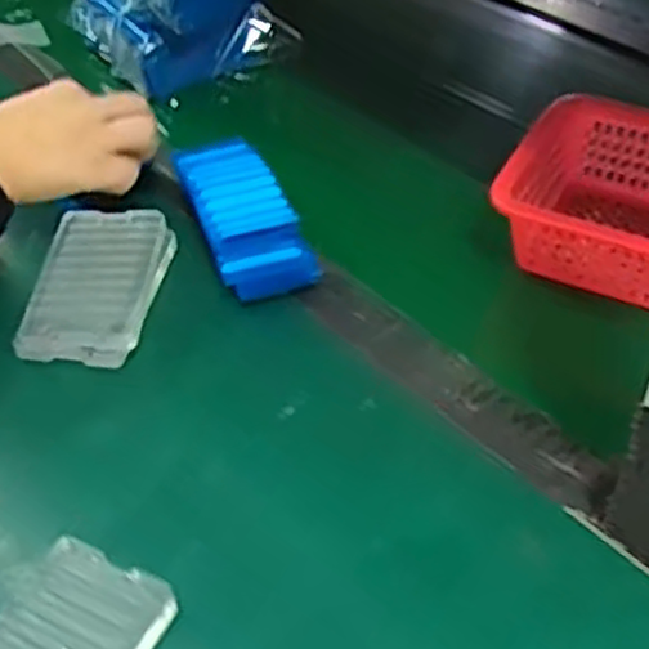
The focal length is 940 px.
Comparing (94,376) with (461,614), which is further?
(94,376)

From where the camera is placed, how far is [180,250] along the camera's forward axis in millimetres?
644

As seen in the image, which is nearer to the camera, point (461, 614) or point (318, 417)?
point (461, 614)

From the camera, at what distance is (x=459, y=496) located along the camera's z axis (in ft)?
1.58

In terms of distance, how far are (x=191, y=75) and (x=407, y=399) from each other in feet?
1.38

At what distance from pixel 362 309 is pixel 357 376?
6.2 cm

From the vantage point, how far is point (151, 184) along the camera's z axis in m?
0.67

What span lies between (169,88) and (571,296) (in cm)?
39.5

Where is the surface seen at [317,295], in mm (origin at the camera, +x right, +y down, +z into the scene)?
(-5, -19, 603)

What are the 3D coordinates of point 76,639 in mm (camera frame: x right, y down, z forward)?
(-111, 141, 423)

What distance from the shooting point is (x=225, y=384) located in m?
0.55

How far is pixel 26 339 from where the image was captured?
55.2 cm

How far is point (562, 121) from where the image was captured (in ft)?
2.18

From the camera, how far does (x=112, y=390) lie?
0.55 m

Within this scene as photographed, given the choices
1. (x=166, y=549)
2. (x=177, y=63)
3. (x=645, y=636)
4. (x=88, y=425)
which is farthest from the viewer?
(x=177, y=63)

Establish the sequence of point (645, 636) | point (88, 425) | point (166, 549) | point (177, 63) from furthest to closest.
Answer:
point (177, 63) → point (88, 425) → point (166, 549) → point (645, 636)

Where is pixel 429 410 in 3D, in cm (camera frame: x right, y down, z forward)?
(5.9, 4.8, 52.8)

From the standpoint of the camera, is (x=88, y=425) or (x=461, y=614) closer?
(x=461, y=614)

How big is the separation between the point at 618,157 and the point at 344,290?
23.1cm

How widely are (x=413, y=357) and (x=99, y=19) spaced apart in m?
0.47

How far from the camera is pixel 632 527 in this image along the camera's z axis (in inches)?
17.40

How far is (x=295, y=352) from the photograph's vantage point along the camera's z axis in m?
0.57

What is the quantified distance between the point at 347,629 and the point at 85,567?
0.415ft
